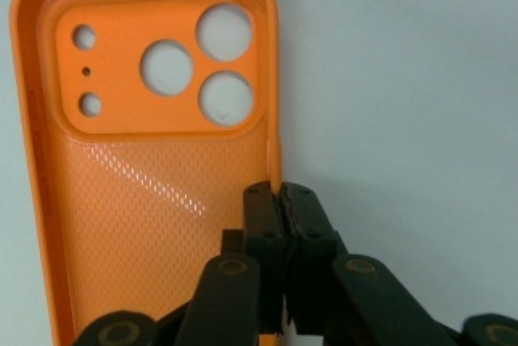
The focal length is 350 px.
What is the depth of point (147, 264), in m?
0.100
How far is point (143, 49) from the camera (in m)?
0.105
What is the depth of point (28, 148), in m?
0.091
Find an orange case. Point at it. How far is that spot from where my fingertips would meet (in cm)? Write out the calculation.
Where the fingertips would meet: pixel (273, 209), depth ≈ 11.2 cm
Orange case: pixel (142, 173), depth ≈ 9.5 cm
Ahead = object depth - fingertip depth = 9.5 - 11.2 = -1.7 cm
Right of the fingertips ≈ -3.7 cm
Down from the fingertips ≈ -1.1 cm
Straight-line distance = √(ahead² + right² + down²) = √((-1.7)² + (-3.7)² + (-1.1)²) = 4.2 cm
